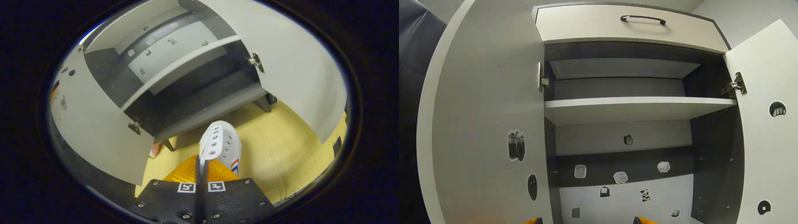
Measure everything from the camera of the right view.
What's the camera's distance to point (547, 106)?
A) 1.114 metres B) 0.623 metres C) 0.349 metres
C

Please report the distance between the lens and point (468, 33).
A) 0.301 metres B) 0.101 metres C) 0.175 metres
B

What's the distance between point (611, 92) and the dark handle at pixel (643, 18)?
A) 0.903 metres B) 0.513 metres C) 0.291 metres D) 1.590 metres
C

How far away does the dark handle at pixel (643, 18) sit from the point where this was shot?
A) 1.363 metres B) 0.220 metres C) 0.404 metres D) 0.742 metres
C

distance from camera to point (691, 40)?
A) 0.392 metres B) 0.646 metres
A

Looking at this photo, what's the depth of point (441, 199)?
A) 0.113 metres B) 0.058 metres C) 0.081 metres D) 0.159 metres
B

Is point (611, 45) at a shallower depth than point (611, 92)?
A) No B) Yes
B

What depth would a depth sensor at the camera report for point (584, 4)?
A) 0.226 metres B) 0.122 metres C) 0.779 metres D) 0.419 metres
D

